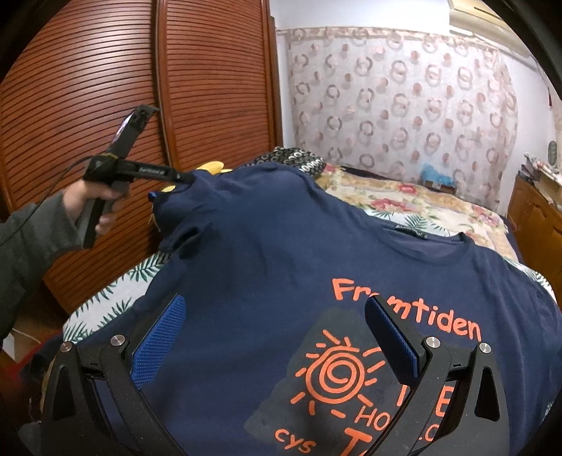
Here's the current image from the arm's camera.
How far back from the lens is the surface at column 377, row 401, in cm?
11.6cm
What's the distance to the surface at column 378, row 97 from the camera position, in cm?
146.4cm
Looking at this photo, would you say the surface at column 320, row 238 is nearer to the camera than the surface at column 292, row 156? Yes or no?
Yes
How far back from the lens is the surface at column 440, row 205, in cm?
94.4cm
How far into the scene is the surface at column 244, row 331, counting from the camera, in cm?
19.0cm
